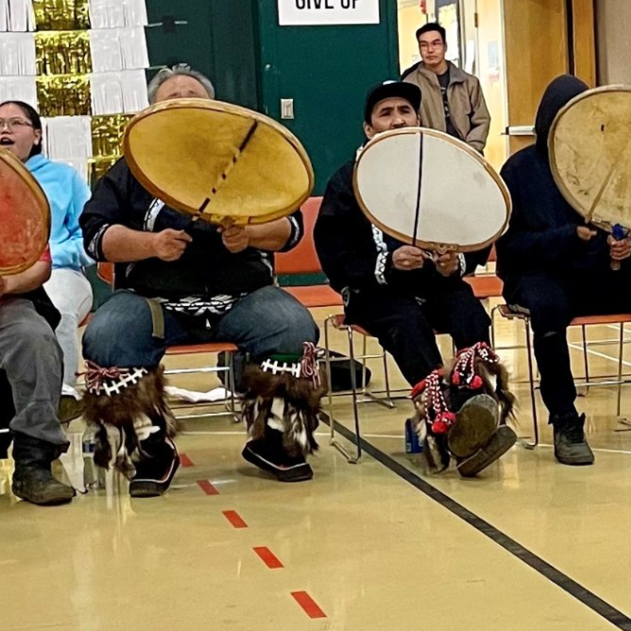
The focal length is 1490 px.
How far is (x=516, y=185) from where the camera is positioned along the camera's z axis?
14.0ft

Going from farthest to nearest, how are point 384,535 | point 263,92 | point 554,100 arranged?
point 263,92, point 554,100, point 384,535

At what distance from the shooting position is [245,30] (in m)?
8.29

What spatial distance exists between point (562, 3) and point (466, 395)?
6.01 m

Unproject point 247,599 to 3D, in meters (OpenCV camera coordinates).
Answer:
(-0.14, 0.56, 2.98)

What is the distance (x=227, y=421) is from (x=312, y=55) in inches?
145

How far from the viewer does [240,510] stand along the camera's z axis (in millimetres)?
3751

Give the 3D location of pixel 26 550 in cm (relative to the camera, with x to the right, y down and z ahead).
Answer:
(-66, 54, 344)

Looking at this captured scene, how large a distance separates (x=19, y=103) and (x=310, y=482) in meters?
1.68

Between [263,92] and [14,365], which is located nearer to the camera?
[14,365]

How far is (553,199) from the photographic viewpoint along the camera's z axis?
4.25 m

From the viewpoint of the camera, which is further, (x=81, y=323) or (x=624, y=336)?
(x=624, y=336)

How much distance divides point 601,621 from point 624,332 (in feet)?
14.0

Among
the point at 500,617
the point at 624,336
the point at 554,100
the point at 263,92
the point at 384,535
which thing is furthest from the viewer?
the point at 263,92

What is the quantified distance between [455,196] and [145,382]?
3.08 feet

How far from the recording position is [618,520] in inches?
136

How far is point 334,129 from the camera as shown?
8.32m

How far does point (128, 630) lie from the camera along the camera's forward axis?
2810 mm

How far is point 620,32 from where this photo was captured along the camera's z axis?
8.92 meters

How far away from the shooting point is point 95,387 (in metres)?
3.84

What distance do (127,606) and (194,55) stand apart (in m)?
5.67

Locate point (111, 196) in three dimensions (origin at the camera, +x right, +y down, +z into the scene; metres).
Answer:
(-0.54, -0.32, 3.98)
